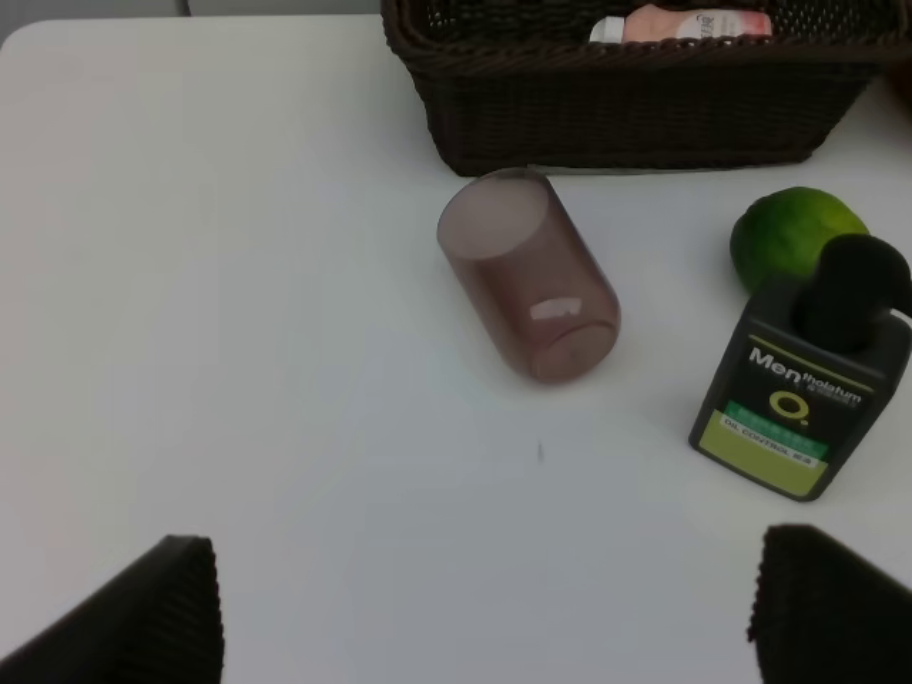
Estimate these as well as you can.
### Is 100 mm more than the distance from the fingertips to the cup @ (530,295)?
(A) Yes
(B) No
(B)

